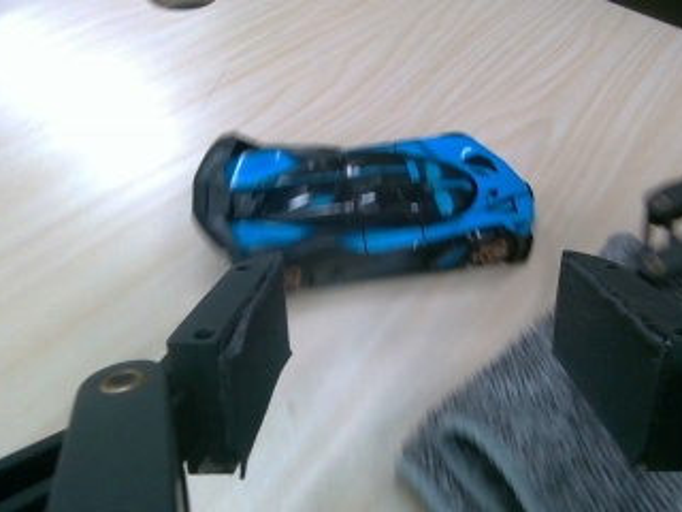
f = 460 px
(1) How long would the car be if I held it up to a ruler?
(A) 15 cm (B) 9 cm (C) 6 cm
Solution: A
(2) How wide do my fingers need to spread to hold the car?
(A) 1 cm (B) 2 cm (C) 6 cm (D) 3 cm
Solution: C
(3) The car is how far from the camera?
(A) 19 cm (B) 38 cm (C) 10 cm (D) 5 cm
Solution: A
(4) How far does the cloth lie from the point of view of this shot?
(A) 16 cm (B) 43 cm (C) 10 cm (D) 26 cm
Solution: A
